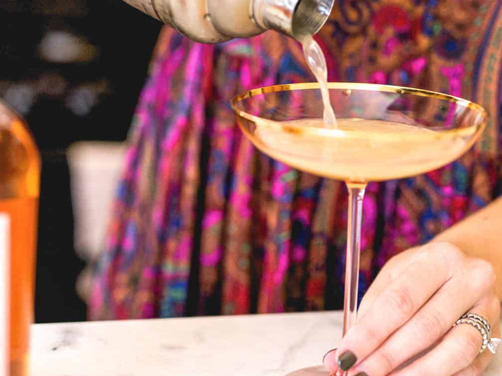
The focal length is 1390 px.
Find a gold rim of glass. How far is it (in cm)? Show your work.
Position in the image: (348, 87)
Opposite edges: (230, 102), (483, 107)
Size in pixels = √((483 - 230)² + (107 - 102)²) = 253 px
Actual size ≈ 12.3 cm
Depth = focal length · actual size / size in pixels = 1390 · 12.3 / 253 = 67.6 cm
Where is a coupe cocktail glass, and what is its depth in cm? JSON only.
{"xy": [356, 162], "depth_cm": 62.3}
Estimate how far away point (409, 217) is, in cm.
89.0
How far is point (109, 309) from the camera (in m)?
0.93
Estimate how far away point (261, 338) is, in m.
0.70
